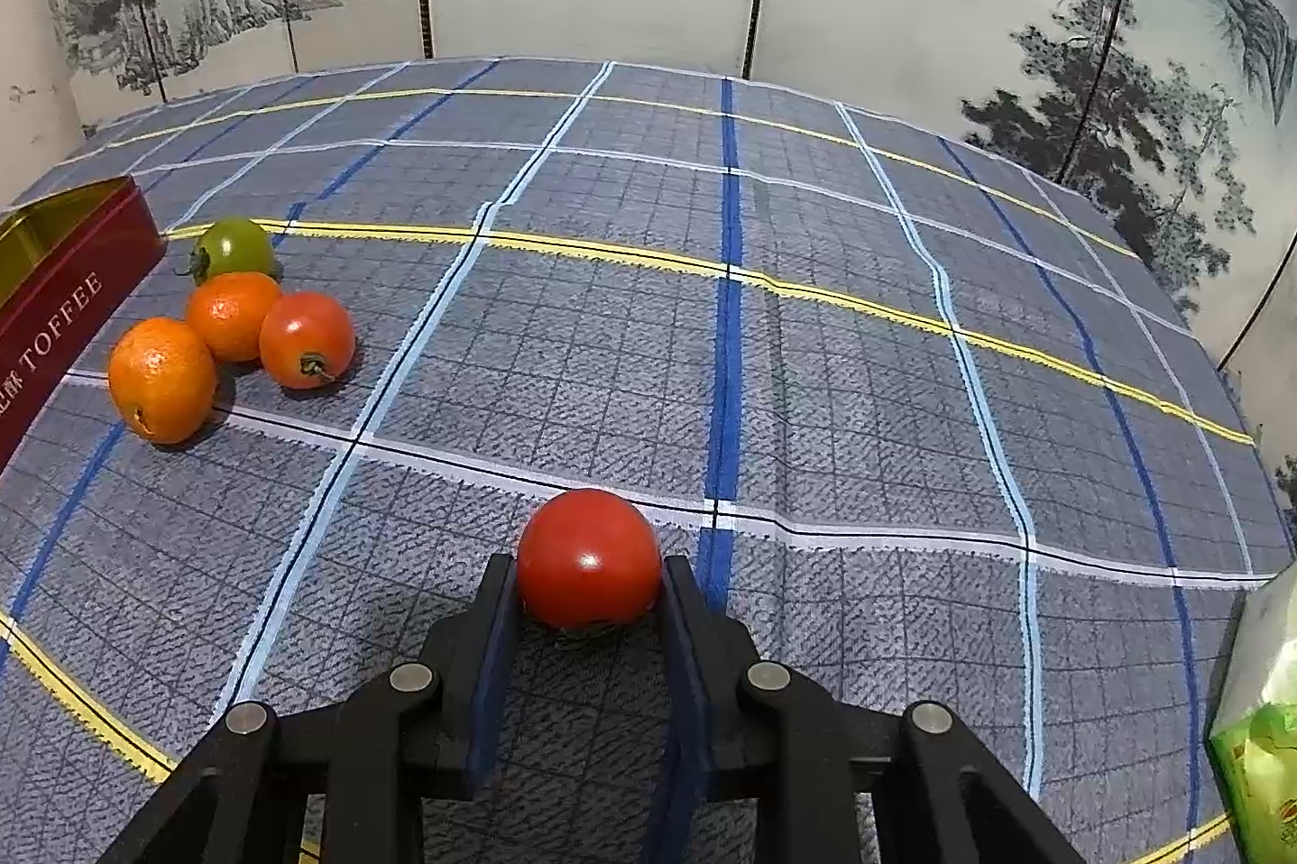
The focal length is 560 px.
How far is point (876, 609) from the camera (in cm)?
12.2
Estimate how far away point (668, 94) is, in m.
0.366
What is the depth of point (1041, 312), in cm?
21.4
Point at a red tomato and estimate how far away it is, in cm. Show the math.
Position in the image: (587, 560)
Edges: (517, 566), (657, 549)
Apparent size = √((657 − 517)² + (566 − 549)²) = 141 px
Actual size ≈ 2.8 cm
Depth = focal length × actual size / apparent size = 560 × 2.8 / 141 = 11.1 cm
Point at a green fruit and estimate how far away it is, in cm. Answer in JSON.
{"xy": [231, 247], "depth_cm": 17.5}
